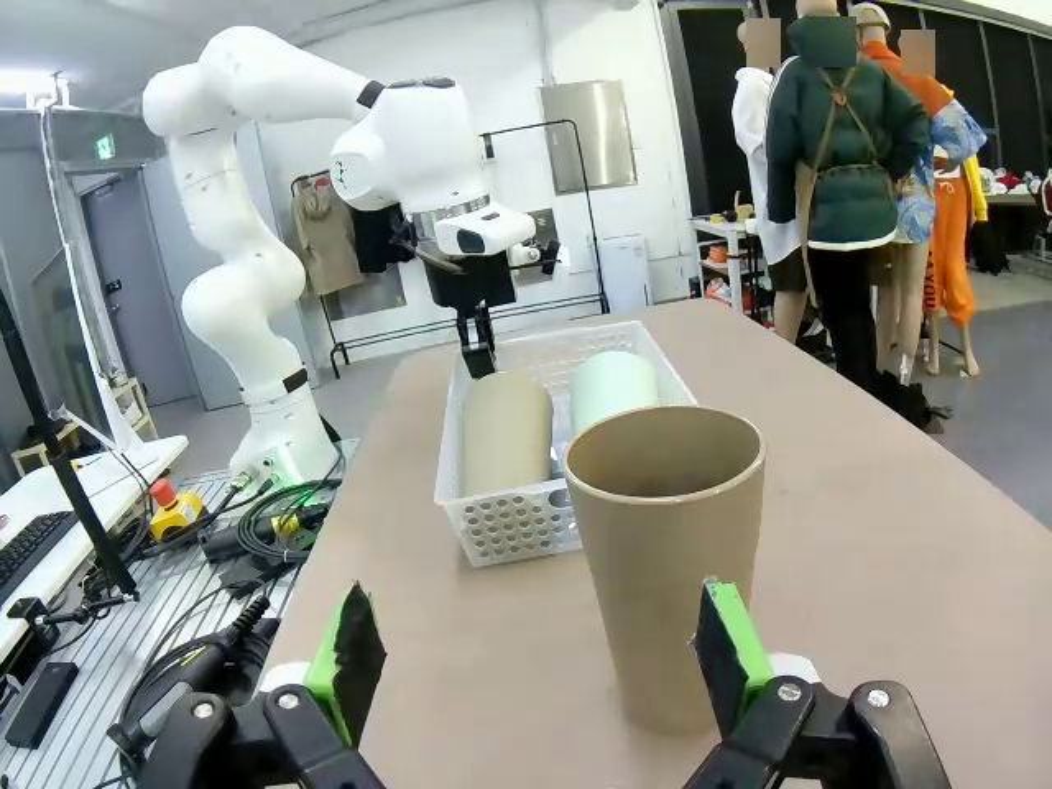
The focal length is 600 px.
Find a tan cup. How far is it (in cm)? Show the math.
Pixel: (505, 431)
Opposite edges: (462, 434), (551, 434)
Size in the image = 551 - 462 = 89 px
Physical size: about 7.1 cm
Distance = focal length * physical size / size in the image = 600 * 7.1 / 89 = 47.9 cm
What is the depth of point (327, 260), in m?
3.698
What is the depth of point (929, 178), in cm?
166.3
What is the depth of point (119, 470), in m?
1.040
